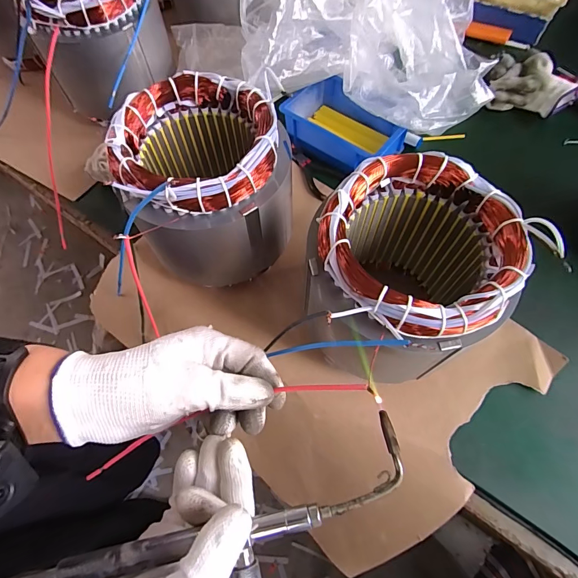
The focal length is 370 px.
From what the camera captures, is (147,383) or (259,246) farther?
(259,246)

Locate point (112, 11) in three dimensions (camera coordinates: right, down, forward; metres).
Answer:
(-0.196, -0.308, 0.415)

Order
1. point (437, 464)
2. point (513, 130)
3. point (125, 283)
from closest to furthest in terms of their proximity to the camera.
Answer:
point (437, 464) → point (125, 283) → point (513, 130)

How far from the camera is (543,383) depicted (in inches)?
14.13

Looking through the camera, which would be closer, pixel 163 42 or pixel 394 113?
pixel 394 113

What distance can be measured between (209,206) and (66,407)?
6.49 inches

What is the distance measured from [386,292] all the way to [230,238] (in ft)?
0.48

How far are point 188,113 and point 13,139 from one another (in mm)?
341

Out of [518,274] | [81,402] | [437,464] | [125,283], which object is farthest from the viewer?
[125,283]

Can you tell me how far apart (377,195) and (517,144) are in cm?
38.4

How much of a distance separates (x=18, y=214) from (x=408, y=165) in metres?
1.72

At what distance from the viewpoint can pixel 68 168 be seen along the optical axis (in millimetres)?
497

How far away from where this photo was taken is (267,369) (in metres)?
0.25

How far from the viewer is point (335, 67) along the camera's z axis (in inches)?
18.70

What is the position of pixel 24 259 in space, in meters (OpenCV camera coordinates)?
(-0.990, -0.109, 1.400)

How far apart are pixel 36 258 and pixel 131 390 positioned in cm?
146.5

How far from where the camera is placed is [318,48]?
1.470 ft

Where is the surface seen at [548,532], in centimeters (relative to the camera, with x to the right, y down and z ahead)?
(21.4, 20.1, 30.9)

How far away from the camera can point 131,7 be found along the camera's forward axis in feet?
1.41

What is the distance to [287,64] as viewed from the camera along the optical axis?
0.43 m

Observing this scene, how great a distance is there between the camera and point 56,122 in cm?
54.4

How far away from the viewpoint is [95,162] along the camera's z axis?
0.46m

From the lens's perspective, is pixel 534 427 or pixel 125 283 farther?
pixel 125 283
